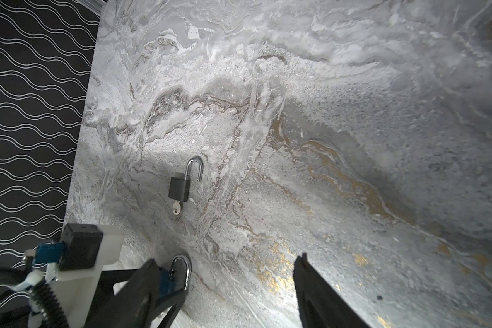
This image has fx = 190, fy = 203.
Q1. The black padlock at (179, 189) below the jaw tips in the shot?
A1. no

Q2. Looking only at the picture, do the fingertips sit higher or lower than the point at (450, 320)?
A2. higher

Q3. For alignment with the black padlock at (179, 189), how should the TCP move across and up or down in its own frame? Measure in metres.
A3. 0.061 m to the left, then 0.059 m down

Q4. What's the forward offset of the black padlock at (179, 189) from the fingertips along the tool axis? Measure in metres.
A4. ~0.153 m

